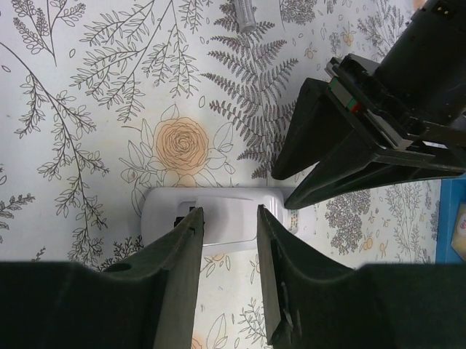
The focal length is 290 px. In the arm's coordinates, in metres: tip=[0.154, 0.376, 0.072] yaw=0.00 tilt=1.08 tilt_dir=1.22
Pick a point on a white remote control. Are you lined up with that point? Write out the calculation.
White remote control: at (226, 207)
Going straight down, the gripper lands at: (187, 212)
Offset right in the picture: about 0.023 m
Offset up in the picture: about 0.004 m
Picture right, in the arm's axes = (cos(yaw), sin(yaw)) = (cos(0.00), sin(0.00)) = (1.000, 0.000)
Picture up, in the arm's axes = (-sin(yaw), cos(yaw)) = (0.000, 1.000)
Move = offset right * picture right + offset up * picture up = 0.023 * (1.000, 0.000) + 0.004 * (0.000, 1.000) = (0.023, 0.004) m
Target = tip + move = (0.154, 0.376) + (0.023, 0.004) = (0.177, 0.380) m
Length of the move = sqrt(0.023^2 + 0.004^2) = 0.023 m
Lined up (within 0.02 m)? 0.023 >= 0.02, so no
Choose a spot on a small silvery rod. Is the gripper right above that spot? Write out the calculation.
Small silvery rod: at (246, 13)
Going straight down, the gripper lands at: (187, 212)
Offset right in the picture: about 0.043 m
Offset up in the picture: about 0.159 m
Picture right, in the arm's axes = (cos(yaw), sin(yaw)) = (cos(0.00), sin(0.00)) = (1.000, 0.000)
Picture up, in the arm's axes = (-sin(yaw), cos(yaw)) = (0.000, 1.000)
Move = offset right * picture right + offset up * picture up = 0.043 * (1.000, 0.000) + 0.159 * (0.000, 1.000) = (0.043, 0.159) m
Target = tip + move = (0.154, 0.376) + (0.043, 0.159) = (0.197, 0.535) m
Length of the move = sqrt(0.043^2 + 0.159^2) = 0.165 m
Lined up (within 0.02 m)? 0.165 >= 0.02, so no
